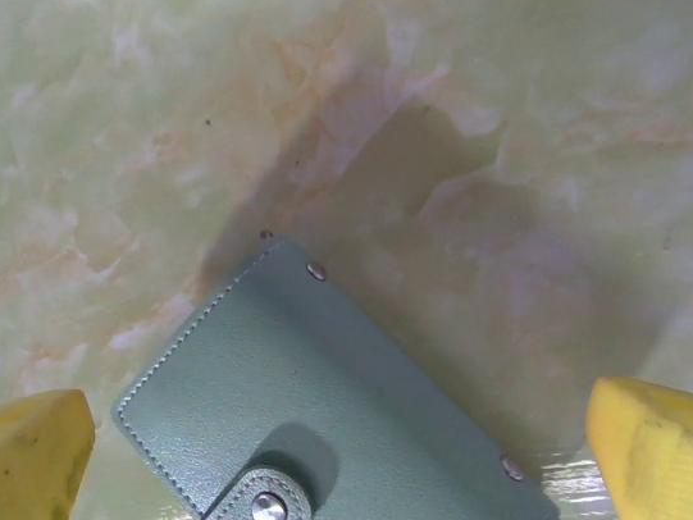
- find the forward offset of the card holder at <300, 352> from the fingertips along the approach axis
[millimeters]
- 36 mm forward.
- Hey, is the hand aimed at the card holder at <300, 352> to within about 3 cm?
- Yes.
